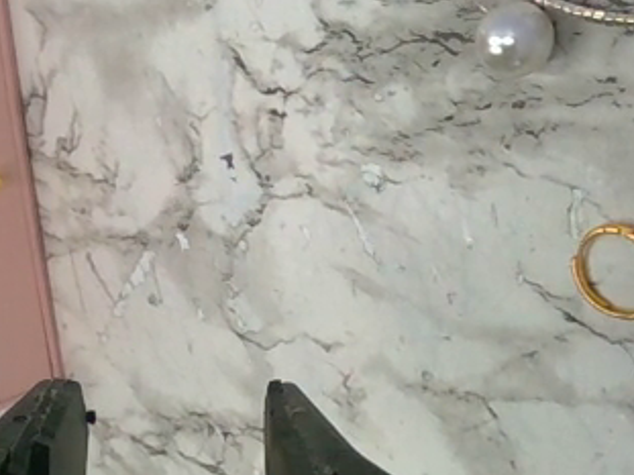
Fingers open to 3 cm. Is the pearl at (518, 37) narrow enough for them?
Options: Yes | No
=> Yes
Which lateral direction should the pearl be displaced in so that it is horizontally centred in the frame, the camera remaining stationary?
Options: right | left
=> left
